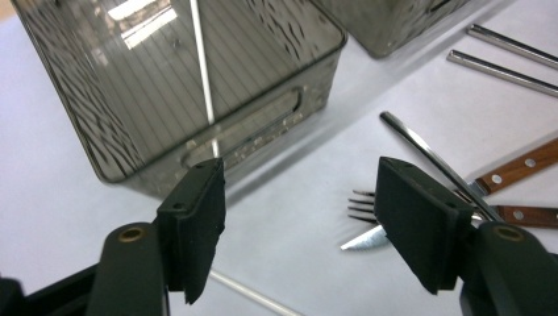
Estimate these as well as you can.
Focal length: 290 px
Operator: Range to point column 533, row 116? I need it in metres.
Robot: Point column 533, row 116 sits about 0.220 metres away.
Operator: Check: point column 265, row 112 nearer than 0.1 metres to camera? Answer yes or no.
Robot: no
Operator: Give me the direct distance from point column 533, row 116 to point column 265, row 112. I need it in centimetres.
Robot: Approximately 21.1 centimetres.
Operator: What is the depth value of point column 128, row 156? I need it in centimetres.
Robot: 19.7 centimetres from the camera.
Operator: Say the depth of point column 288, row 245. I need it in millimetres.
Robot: That's 202 millimetres.
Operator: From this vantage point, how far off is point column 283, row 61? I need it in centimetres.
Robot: Roughly 24.5 centimetres from the viewpoint.
